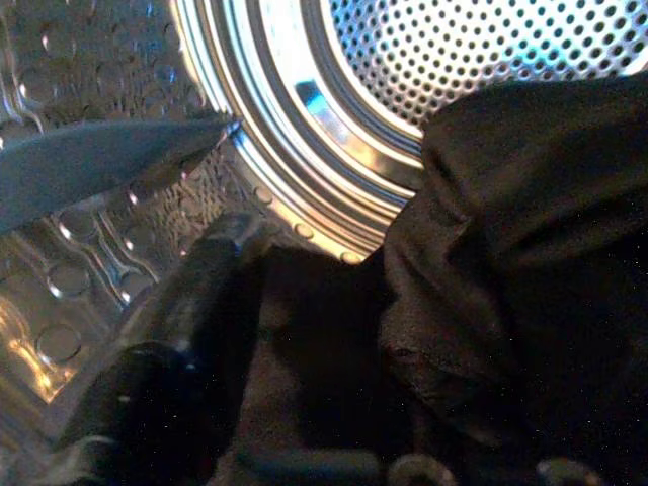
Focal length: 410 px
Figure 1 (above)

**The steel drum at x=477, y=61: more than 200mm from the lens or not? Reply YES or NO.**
YES.

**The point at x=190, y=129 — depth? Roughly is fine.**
379mm.

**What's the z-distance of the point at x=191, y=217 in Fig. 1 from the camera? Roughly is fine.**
386mm.

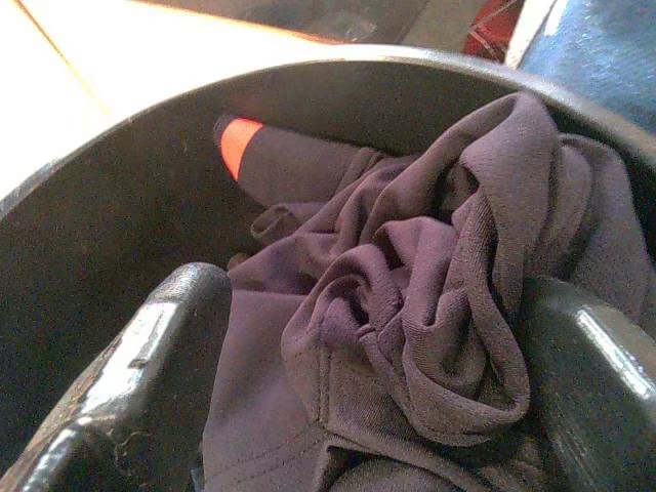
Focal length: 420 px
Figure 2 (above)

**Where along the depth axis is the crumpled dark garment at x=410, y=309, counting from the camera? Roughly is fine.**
87mm.

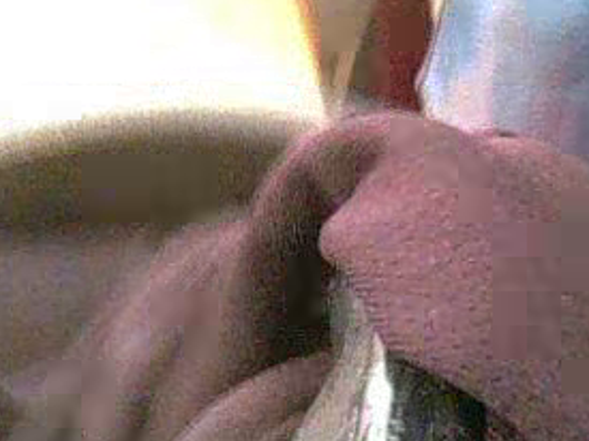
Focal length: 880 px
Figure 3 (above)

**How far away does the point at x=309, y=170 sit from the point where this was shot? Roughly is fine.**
92mm.

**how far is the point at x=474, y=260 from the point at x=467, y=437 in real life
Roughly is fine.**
13mm.

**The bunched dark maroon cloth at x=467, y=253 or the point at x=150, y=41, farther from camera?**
The point at x=150, y=41.

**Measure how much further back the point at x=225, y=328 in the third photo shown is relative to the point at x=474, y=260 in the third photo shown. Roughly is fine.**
42mm.

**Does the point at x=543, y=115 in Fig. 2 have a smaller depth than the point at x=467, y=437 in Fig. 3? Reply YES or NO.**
NO.

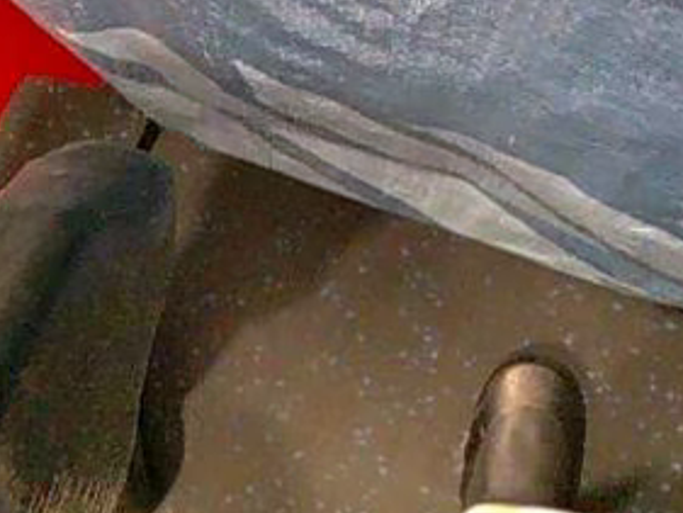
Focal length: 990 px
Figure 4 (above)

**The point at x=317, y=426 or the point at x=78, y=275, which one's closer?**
The point at x=78, y=275.

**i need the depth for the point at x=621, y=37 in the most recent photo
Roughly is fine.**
176mm.

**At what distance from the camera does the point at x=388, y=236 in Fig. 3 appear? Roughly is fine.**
69mm.

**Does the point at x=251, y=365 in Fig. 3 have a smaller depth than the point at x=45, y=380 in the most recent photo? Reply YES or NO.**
NO.

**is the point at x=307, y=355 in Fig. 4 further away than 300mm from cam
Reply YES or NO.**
YES.

